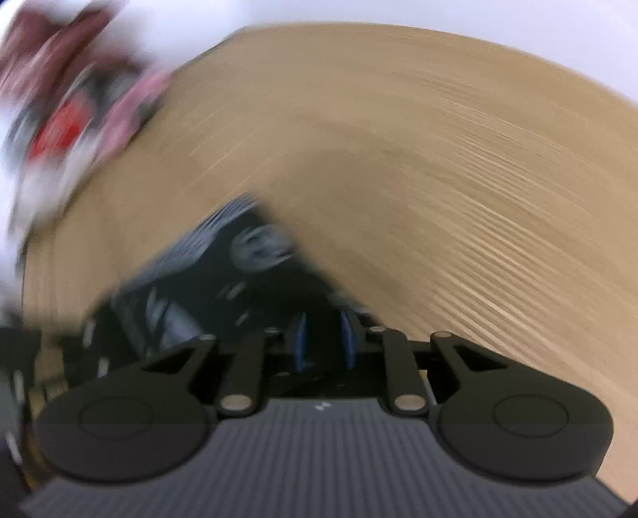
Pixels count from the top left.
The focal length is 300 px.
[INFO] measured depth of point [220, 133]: 29.0 centimeters
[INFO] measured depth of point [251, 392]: 6.5 centimeters
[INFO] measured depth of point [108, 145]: 40.2 centimeters
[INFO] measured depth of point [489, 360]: 7.5 centimeters
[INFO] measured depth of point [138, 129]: 43.0 centimeters
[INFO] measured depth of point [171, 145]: 32.4 centimeters
